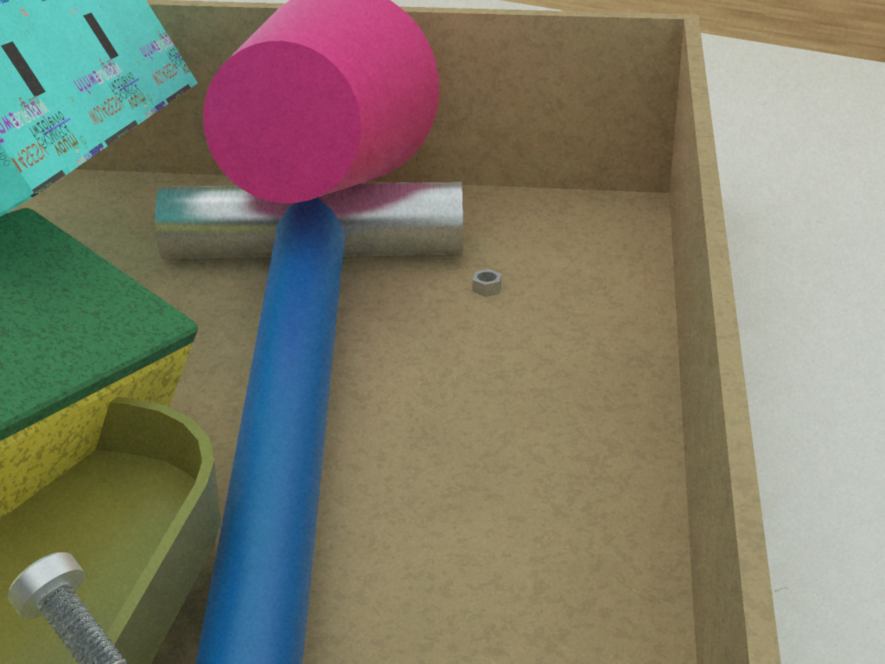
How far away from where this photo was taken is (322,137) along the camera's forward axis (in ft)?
1.46

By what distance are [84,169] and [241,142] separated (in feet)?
0.50

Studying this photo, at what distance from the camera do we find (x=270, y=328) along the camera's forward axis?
42.8cm

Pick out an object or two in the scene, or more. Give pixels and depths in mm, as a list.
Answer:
- cup (321, 99): 442 mm
- hammer (289, 382): 400 mm

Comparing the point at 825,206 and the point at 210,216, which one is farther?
the point at 825,206

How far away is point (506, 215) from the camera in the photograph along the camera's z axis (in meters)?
0.54

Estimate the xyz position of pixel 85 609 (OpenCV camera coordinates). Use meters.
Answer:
(-0.073, 0.057, 0.284)

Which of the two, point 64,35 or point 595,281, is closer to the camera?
point 64,35

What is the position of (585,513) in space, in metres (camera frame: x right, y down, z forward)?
(0.040, 0.051, 0.389)

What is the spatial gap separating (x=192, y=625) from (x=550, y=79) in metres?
0.27

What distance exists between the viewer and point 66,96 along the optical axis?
0.41 m

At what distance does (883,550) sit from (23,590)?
8.98 inches

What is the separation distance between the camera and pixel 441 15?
525mm

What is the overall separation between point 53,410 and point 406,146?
203mm

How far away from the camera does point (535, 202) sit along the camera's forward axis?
1.800 ft

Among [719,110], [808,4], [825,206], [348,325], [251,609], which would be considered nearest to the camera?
[251,609]

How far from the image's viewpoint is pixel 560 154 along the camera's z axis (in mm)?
551

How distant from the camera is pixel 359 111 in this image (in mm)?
441
